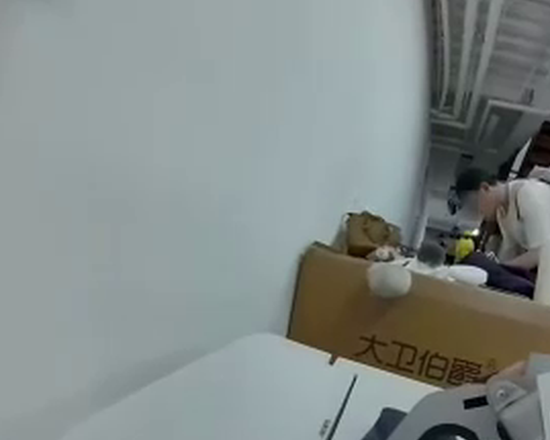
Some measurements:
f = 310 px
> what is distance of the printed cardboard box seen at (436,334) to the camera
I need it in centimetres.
Around 66.5 centimetres.
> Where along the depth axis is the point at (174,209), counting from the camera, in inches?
Around 18.6 inches.
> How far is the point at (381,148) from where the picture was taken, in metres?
Around 1.606 metres.
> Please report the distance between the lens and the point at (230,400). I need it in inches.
Around 11.2 inches.
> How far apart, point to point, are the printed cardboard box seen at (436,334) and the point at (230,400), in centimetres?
Around 60.3 centimetres.
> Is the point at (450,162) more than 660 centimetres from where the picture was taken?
No.
